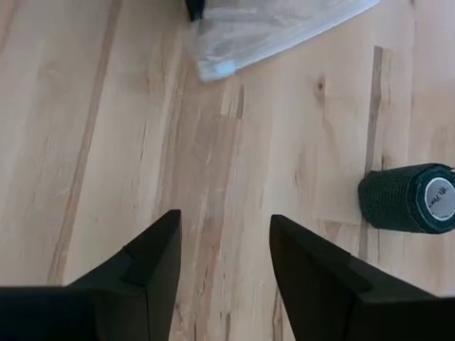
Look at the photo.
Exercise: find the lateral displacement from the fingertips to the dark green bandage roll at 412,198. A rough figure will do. Looks like 14 cm to the right.
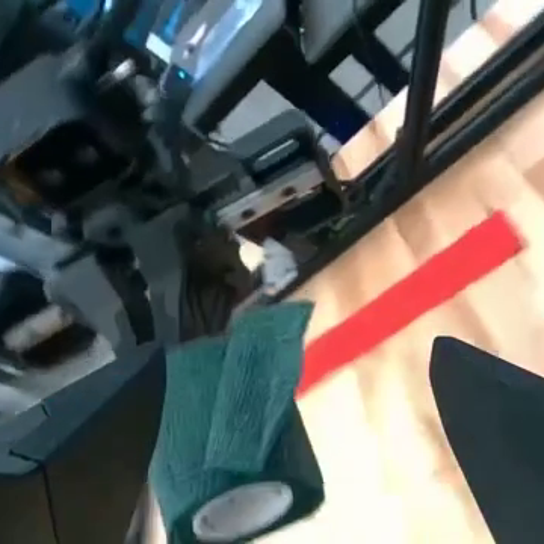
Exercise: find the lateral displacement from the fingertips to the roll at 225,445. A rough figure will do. Looks like 2 cm to the left.
